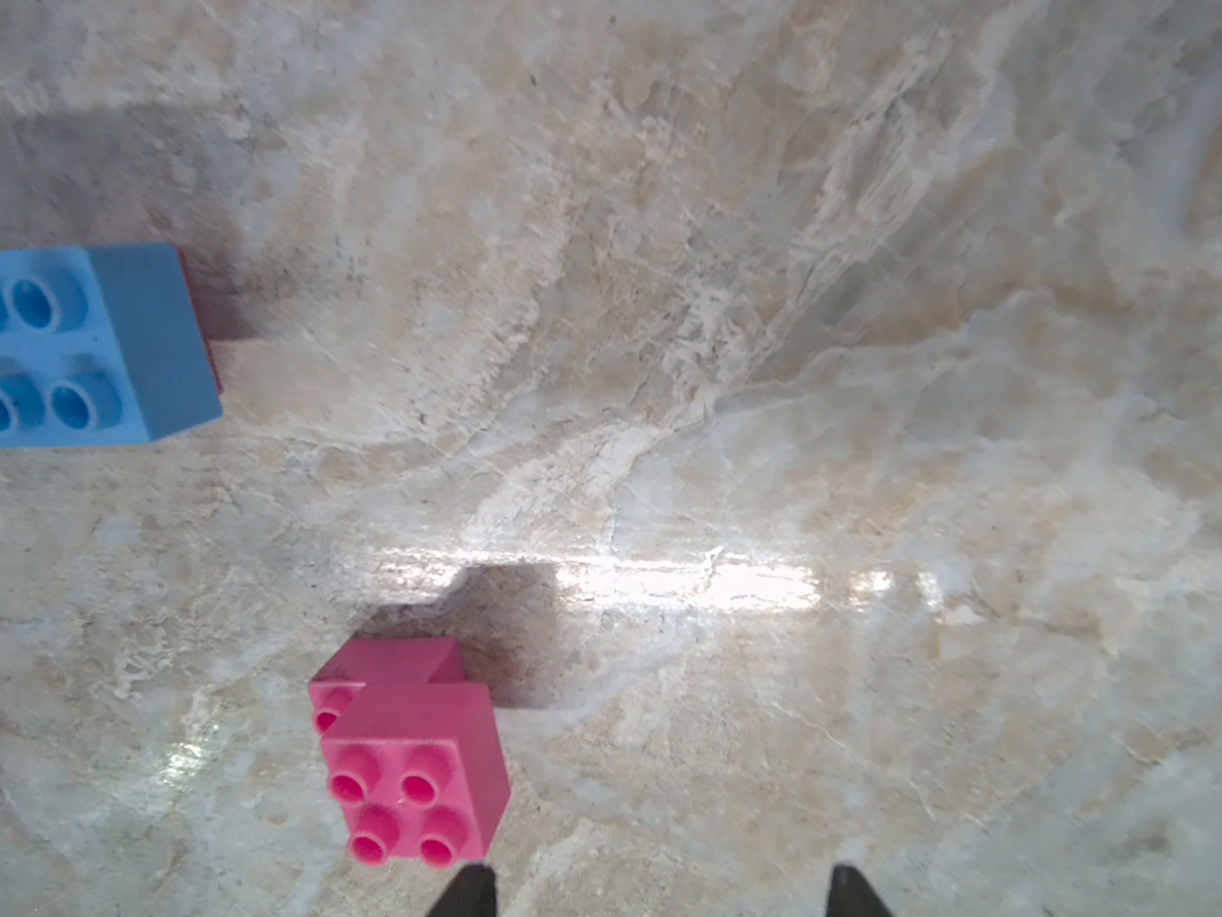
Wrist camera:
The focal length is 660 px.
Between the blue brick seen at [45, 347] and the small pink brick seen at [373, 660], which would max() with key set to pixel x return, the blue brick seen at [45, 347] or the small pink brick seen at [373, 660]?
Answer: the small pink brick
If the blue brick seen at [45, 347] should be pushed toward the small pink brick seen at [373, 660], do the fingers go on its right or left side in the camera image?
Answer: left
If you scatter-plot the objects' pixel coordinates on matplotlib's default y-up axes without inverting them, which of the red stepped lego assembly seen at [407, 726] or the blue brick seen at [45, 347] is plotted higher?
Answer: the red stepped lego assembly
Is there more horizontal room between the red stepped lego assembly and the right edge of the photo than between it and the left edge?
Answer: yes
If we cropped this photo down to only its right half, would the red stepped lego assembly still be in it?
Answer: no
